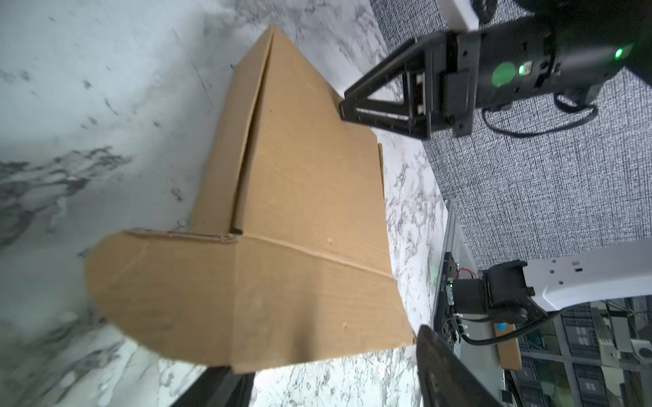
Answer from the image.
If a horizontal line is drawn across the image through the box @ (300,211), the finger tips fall below it.
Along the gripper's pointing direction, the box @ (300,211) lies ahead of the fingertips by 5.5cm.
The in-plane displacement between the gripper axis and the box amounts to 1.9cm to the left and 2.6cm up.
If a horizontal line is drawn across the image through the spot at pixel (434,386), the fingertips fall above it.
